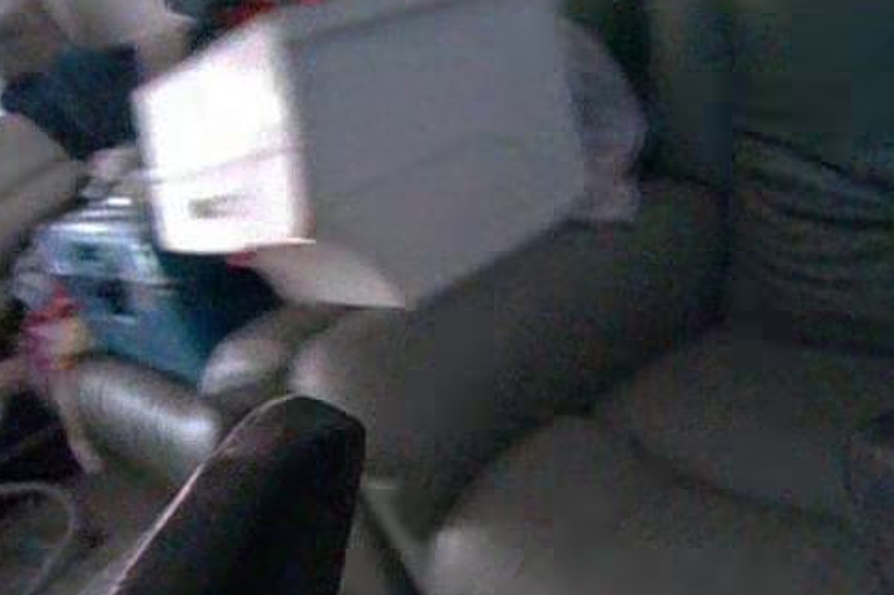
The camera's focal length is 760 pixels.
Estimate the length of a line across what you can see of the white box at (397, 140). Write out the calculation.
True size ≈ 49.1 cm
Opposite edges: (153, 187), (571, 107)
Size in the image = √((571 - 153)² + (187 - 107)²) = 426 px
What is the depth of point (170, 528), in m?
0.07
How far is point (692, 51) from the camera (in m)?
0.93
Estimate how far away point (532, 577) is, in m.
0.60
